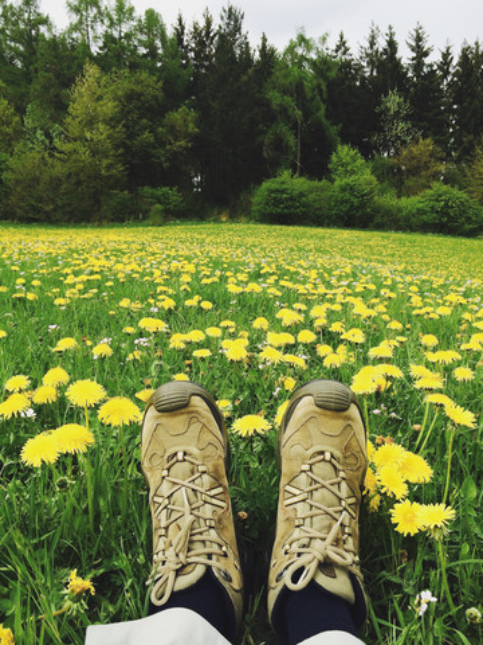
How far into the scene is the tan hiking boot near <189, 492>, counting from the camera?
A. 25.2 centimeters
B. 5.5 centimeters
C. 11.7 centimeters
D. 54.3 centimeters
D.
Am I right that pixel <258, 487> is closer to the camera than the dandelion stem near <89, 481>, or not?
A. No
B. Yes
A.
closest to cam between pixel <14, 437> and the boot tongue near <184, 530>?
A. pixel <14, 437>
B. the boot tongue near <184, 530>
B.
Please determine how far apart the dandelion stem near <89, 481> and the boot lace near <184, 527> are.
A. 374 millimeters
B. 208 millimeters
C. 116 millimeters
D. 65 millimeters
C.
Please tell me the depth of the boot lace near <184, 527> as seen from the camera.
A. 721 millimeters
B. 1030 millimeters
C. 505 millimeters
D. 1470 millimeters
C.
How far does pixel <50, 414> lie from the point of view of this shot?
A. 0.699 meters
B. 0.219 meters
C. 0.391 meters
A.
